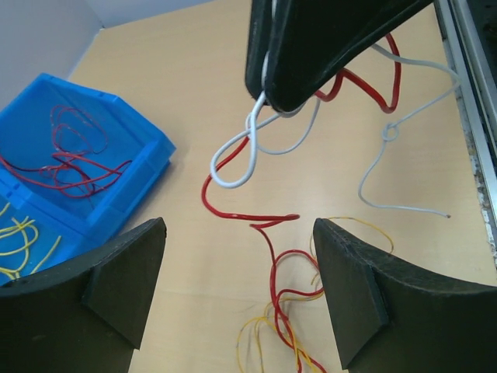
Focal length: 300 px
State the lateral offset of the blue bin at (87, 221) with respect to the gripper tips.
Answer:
In the left-right direction, the blue bin at (87, 221) is displaced from the claw by 17.8 cm to the left.
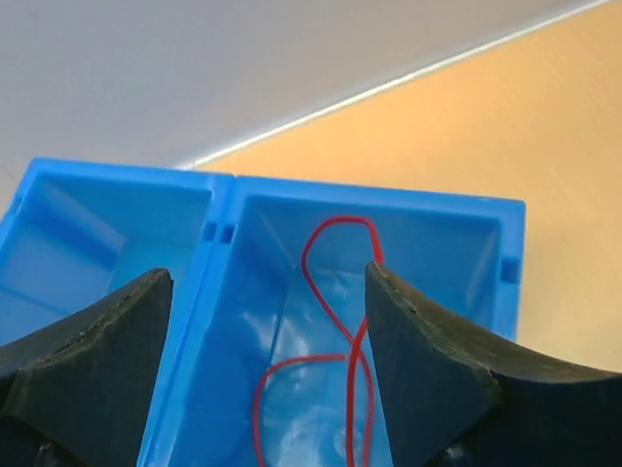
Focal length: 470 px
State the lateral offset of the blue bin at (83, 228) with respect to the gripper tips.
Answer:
In the left-right direction, the blue bin at (83, 228) is displaced from the claw by 14.4 cm to the left.
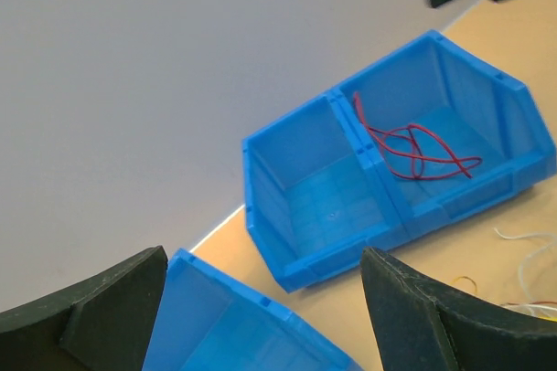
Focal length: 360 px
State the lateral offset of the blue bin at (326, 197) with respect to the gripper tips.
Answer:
In the left-right direction, the blue bin at (326, 197) is displaced from the claw by 7.9 cm to the right.
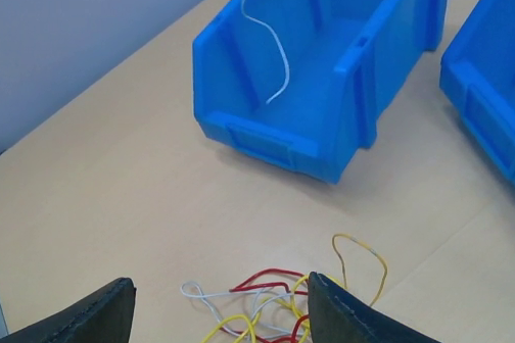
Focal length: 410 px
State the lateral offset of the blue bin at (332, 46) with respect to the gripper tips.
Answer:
In the left-right direction, the blue bin at (332, 46) is displaced from the claw by 11.8 cm to the right.
